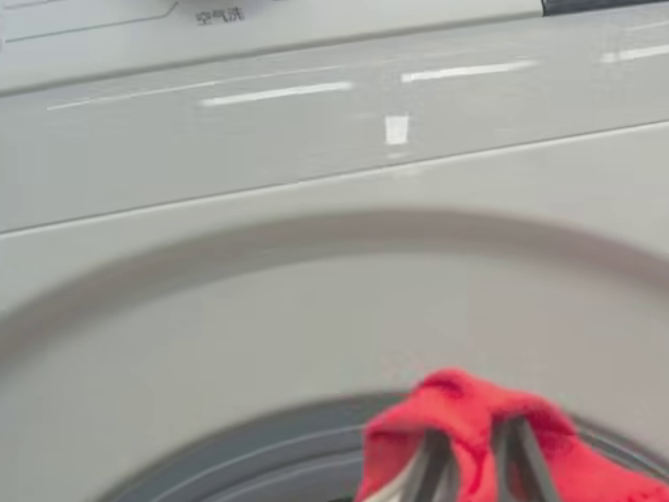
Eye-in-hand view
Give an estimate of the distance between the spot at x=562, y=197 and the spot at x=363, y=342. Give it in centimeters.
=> 7.8
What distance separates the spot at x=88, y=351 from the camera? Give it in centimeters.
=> 21.0
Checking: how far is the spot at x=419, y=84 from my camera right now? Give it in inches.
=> 8.0
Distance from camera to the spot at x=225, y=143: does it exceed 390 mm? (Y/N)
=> N
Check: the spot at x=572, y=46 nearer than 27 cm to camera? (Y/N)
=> Y
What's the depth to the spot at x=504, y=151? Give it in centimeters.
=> 19.9
